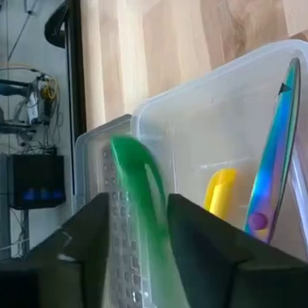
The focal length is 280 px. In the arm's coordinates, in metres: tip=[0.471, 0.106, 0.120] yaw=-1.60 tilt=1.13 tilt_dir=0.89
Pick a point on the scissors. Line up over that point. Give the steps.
Scissors: at (274, 149)
Where the gripper would land: (271, 209)
Gap right in the picture: about 0.009 m
Gap up in the picture: about 0.032 m
Picture right, in the arm's axes = (cos(yaw), sin(yaw)) = (cos(-1.60), sin(-1.60)) = (-0.029, -1.000)
Picture up, in the arm's axes = (-sin(yaw), cos(yaw)) = (1.000, -0.029)
Move = gap right * picture right + gap up * picture up = 0.009 * (-0.029, -1.000) + 0.032 * (1.000, -0.029) = (0.032, -0.010) m
New position = tip + move = (0.471, 0.106) + (0.032, -0.010) = (0.503, 0.096) m
Length of the move = sqrt(0.032^2 + (-0.010)^2) = 0.034 m
Lined up before moving (within 0.02 m)? 0.034 >= 0.02, so no
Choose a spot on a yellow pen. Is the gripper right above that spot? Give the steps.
Yellow pen: at (218, 192)
Where the gripper would land: (271, 209)
Gap right in the picture: about -0.035 m
Gap up in the picture: about 0.012 m
Picture right, in the arm's axes = (cos(yaw), sin(yaw)) = (cos(-1.60), sin(-1.60)) = (-0.029, -1.000)
Picture up, in the arm's axes = (-sin(yaw), cos(yaw)) = (1.000, -0.029)
Move = gap right * picture right + gap up * picture up = -0.035 * (-0.029, -1.000) + 0.012 * (1.000, -0.029) = (0.013, 0.035) m
New position = tip + move = (0.471, 0.106) + (0.013, 0.035) = (0.484, 0.141) m
Length of the move = sqrt(0.013^2 + 0.035^2) = 0.037 m
Lined up (within 0.02 m)? 0.037 >= 0.02, so no
